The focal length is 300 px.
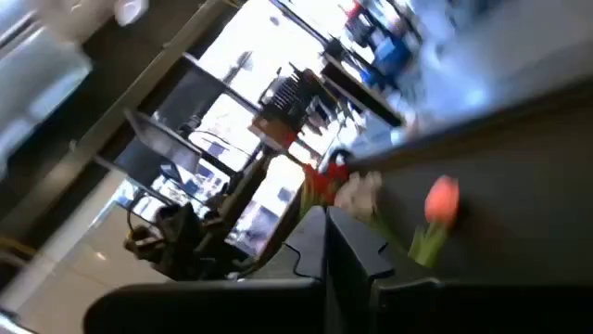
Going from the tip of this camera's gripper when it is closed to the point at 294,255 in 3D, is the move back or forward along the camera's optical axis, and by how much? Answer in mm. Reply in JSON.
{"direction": "back", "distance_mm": 41}

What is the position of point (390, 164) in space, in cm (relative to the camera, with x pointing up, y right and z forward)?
(0.4, 15.2, 52.0)

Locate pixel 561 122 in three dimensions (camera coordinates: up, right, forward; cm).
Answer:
(4.1, 23.9, 27.4)

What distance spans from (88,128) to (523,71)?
369.9cm

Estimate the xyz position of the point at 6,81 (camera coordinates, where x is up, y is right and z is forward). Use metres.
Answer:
(0.644, -2.232, 2.241)

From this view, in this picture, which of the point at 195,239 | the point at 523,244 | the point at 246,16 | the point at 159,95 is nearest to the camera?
the point at 523,244

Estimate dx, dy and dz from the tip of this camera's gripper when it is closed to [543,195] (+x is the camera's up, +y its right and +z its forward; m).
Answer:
(-0.005, 0.189, 0.138)

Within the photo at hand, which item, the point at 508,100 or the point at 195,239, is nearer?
the point at 508,100

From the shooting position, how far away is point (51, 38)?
7.989 feet

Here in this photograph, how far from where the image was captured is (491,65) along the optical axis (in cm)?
205.2

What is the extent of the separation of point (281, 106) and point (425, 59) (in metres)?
1.768

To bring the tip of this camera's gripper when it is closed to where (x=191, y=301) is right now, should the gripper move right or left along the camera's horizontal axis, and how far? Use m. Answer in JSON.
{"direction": "left", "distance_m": 0.023}

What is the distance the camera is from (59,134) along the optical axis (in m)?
2.926

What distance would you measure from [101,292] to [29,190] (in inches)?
45.56

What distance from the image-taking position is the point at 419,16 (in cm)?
429.3

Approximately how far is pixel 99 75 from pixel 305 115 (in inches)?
91.43

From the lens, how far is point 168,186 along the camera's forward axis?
3.190m

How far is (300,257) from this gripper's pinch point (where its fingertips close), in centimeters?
4.3

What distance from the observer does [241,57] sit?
13.221 ft

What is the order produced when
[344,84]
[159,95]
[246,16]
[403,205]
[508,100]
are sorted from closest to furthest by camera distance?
[508,100], [403,205], [344,84], [159,95], [246,16]

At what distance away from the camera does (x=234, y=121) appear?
12.778 ft

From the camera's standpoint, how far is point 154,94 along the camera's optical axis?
3578 mm

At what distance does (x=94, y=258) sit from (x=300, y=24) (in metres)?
3.881

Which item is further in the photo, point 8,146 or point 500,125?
point 8,146

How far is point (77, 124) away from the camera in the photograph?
9.823 ft

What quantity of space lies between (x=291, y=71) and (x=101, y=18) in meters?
2.154

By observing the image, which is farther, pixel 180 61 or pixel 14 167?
pixel 180 61
